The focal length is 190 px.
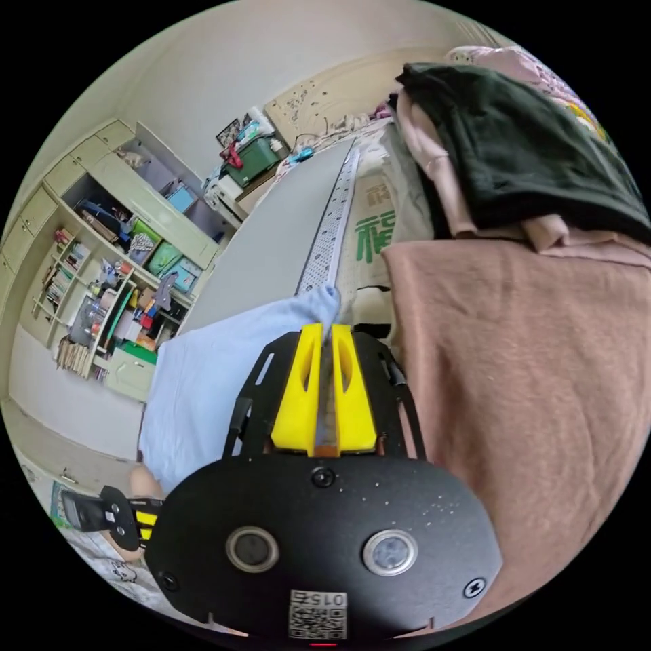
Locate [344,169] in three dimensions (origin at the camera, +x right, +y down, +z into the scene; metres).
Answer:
(0.076, -0.534, 0.504)

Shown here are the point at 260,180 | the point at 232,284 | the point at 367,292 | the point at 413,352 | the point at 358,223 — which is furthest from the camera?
the point at 260,180

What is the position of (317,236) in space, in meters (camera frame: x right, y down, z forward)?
(-0.009, -0.184, 0.353)

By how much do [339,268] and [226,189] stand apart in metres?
2.13

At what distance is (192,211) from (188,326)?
2600mm

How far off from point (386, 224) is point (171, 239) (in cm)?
258.3

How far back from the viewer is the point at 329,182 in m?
0.50

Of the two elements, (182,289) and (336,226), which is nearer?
(336,226)

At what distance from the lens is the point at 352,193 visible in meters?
0.38

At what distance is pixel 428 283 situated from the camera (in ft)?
0.39

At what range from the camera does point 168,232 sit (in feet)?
5.51

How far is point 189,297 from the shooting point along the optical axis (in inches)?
76.06

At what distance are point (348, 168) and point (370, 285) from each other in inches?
21.23

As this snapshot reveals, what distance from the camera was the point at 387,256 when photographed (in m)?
0.14

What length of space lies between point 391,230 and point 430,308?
0.21 metres

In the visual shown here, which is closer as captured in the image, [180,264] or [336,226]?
[336,226]

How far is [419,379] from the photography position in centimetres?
10.7

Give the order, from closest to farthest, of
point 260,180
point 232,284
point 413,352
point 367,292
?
point 413,352
point 367,292
point 232,284
point 260,180

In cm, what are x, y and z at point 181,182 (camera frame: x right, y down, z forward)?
(-189.8, -197.6, 166.9)

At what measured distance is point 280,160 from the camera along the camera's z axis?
4.801 feet

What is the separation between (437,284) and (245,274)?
421mm

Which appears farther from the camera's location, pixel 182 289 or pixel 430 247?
pixel 182 289

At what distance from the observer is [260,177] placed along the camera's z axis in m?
1.53
